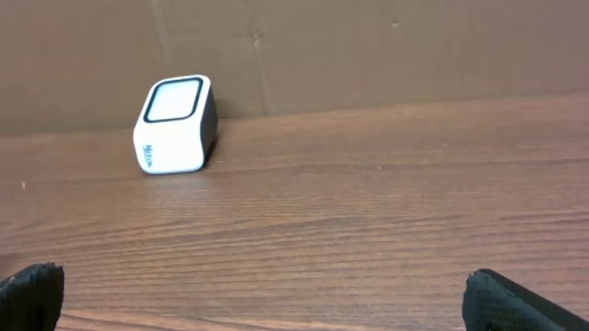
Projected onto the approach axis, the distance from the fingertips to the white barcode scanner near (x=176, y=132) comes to 39.8 cm.
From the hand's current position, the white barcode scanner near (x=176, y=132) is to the left.
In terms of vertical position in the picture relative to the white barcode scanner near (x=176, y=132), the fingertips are further down.
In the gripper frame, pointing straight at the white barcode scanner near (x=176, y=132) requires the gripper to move down.
